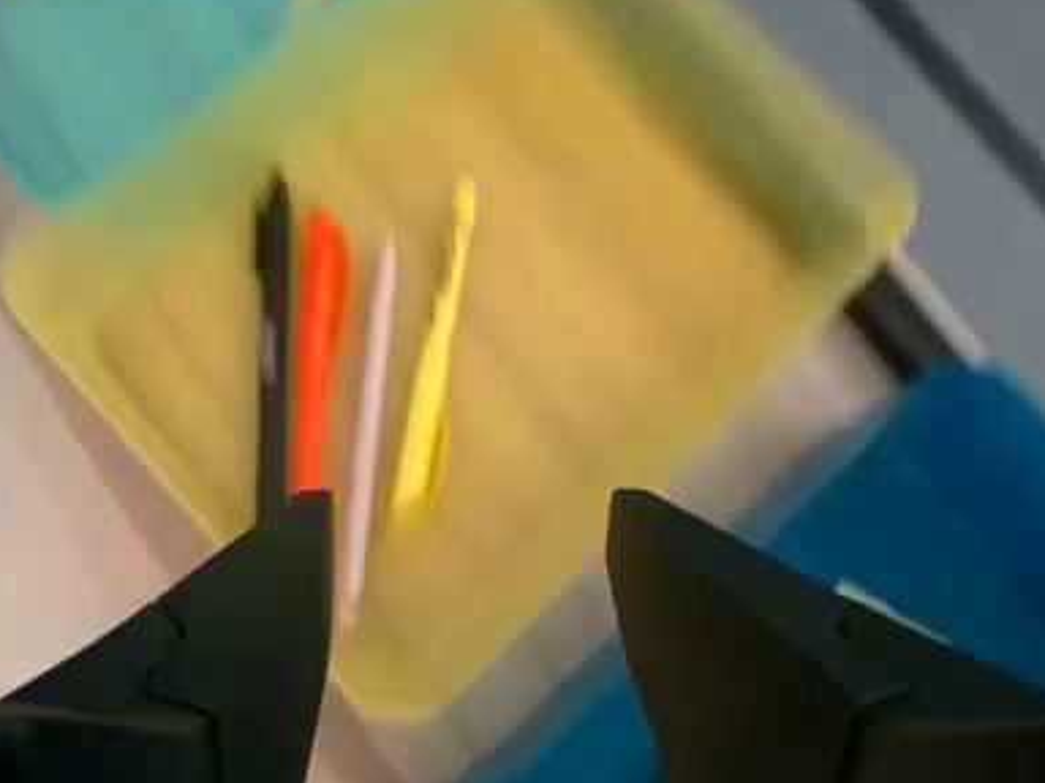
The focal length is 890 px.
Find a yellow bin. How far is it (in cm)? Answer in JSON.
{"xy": [537, 66], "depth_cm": 38.4}
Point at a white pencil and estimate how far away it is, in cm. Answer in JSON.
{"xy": [357, 531], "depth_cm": 31.9}
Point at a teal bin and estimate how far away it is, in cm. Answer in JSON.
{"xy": [126, 14], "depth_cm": 37.0}
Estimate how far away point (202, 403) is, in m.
0.330
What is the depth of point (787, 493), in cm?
33.5
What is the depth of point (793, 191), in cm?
35.0
